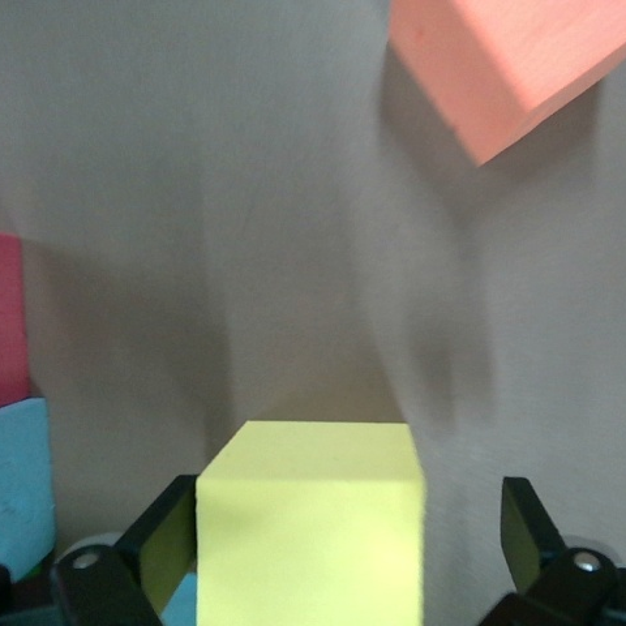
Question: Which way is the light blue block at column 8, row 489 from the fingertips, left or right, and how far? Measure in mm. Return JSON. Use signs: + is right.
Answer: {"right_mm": -115}

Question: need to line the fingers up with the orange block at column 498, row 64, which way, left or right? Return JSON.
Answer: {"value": "right"}

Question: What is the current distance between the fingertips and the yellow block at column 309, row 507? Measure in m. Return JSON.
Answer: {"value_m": 0.041}

